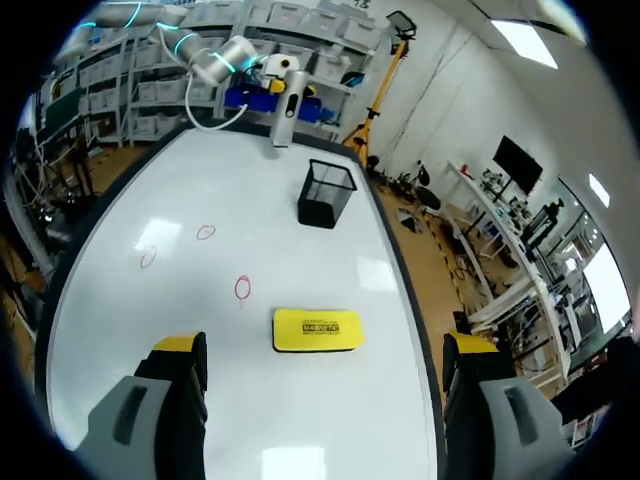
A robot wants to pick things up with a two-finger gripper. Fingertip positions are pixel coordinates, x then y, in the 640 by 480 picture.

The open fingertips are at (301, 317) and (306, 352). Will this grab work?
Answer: No

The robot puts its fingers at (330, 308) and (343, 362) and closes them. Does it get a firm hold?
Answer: Yes

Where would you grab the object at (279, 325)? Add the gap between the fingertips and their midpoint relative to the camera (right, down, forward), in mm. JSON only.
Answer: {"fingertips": [[313, 309], [318, 362]], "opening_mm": 72, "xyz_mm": [-11, 112, 246]}

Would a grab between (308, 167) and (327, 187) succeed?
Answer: Yes

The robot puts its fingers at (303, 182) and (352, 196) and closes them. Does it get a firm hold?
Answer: Yes

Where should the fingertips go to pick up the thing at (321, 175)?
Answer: [[303, 181], [352, 196]]

